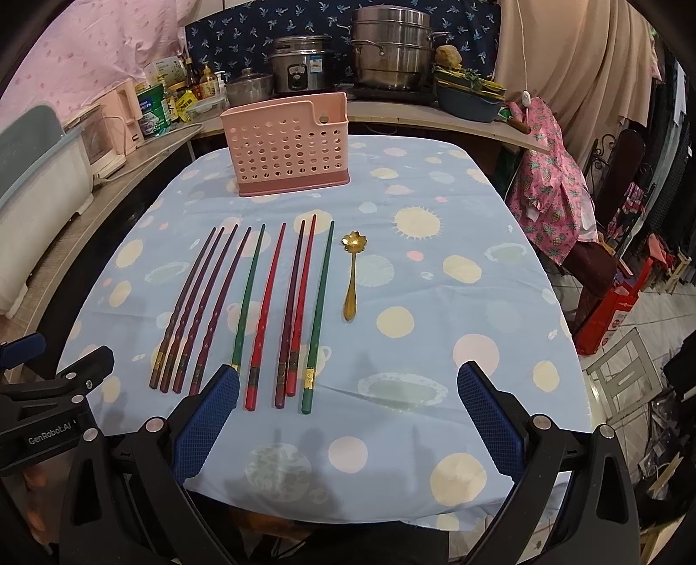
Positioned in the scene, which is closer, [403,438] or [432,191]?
[403,438]

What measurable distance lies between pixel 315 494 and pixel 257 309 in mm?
184

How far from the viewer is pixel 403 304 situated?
0.871 ft

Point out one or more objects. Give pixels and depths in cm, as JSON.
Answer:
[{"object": "rice cooker", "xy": [299, 65], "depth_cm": 68.8}]

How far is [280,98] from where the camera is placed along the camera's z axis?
2.667 ft

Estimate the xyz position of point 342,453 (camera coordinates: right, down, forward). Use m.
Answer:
(-0.006, 0.123, 0.180)

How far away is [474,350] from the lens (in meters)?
0.229

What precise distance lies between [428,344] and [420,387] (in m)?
0.043

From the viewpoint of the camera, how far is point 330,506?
0.152 metres

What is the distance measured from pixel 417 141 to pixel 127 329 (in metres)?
0.667

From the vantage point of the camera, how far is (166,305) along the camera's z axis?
0.887 feet

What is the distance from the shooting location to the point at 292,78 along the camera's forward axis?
725 mm

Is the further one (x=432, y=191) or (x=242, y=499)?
(x=432, y=191)

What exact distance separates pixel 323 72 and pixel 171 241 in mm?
850

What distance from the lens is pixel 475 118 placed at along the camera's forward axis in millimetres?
652

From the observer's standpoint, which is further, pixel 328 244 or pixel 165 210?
pixel 165 210

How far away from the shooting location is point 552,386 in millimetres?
198

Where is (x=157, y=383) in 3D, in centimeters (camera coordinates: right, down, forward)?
(-19.4, 9.2, 20.9)
